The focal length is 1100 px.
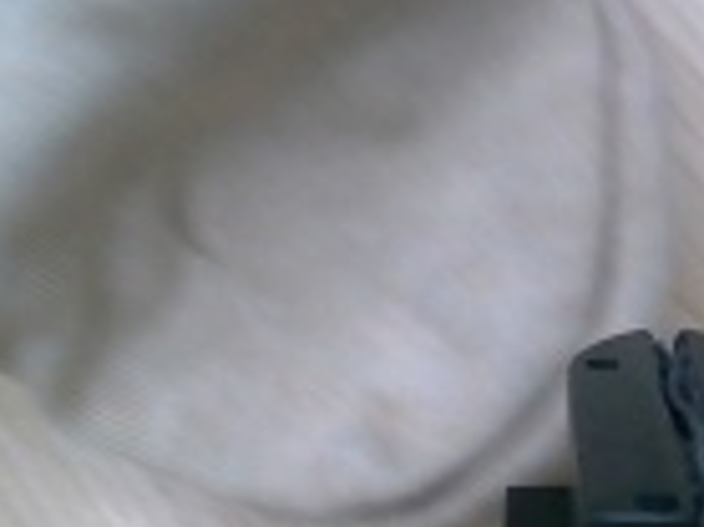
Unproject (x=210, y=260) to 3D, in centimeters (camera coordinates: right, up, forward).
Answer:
(-1.5, 0.0, 12.7)

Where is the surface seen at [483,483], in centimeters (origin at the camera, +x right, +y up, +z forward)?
(1.3, -2.1, 10.4)

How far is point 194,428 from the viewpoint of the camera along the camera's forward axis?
12.6 centimetres

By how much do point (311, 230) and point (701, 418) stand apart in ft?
0.192

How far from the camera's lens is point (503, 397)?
10.3 cm

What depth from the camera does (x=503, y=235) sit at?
11.1 cm

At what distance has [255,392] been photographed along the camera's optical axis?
12.4 centimetres

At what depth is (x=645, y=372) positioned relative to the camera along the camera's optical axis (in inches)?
3.19

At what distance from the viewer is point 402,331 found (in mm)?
113

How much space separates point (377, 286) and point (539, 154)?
0.074 feet

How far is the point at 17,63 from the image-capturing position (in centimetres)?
11.7

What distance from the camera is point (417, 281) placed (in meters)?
0.115

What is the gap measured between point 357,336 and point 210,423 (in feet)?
0.064

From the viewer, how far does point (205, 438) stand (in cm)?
12.6

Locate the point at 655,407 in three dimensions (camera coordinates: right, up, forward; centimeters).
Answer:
(2.2, -1.0, 7.6)

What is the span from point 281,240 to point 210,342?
0.014 m
